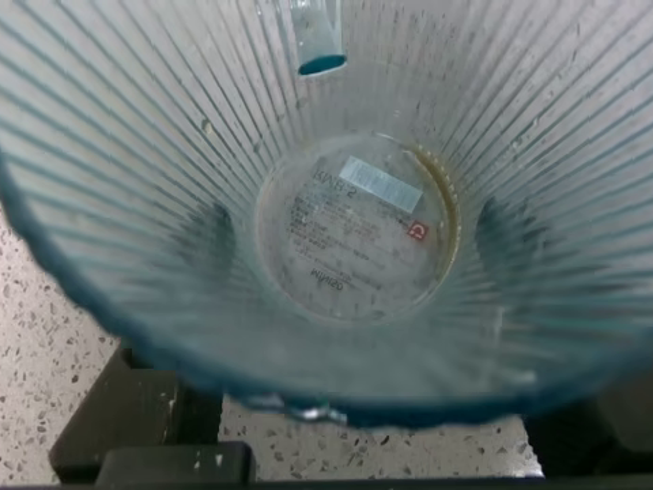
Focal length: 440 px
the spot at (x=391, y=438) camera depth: 142 mm
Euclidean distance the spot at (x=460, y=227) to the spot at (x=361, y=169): 38 mm
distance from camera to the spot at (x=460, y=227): 138 mm
